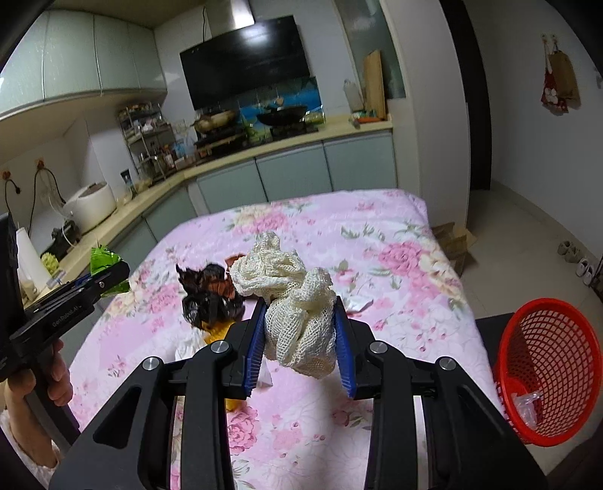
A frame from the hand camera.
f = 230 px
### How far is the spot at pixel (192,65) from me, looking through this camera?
Maybe 44.4 inches.

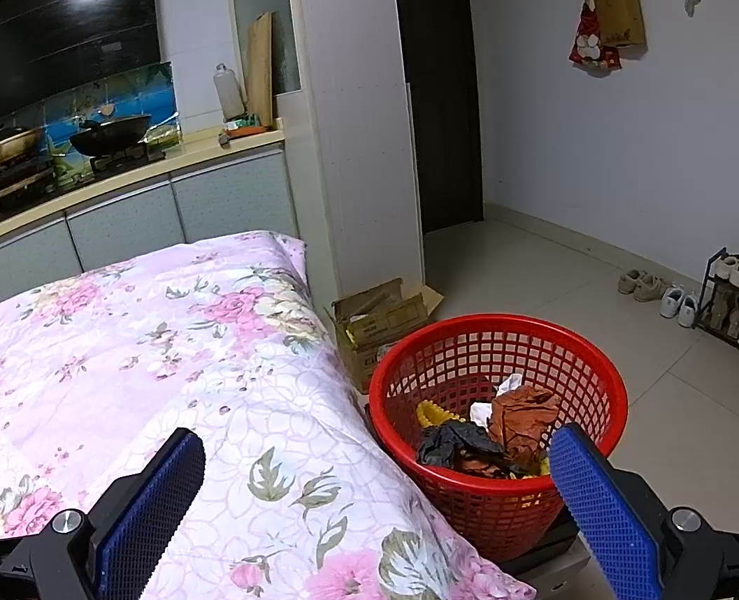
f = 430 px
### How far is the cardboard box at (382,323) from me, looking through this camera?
Maybe 49.5 inches.

